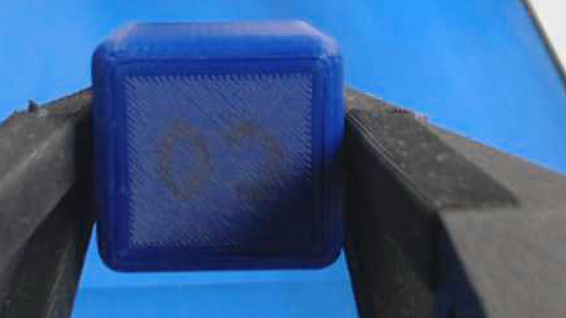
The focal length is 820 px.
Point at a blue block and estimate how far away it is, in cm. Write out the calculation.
Position in the image: (217, 116)
Edges: (95, 148), (339, 143)
Span in pixels = sqrt((339 - 95)^2 + (148 - 143)^2) = 244 px
True span: about 4.2 cm
Distance = focal length * true span / span in pixels = 820 * 4.2 / 244 = 14.1 cm
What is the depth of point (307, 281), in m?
0.455
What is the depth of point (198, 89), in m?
0.145
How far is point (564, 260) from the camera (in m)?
0.088
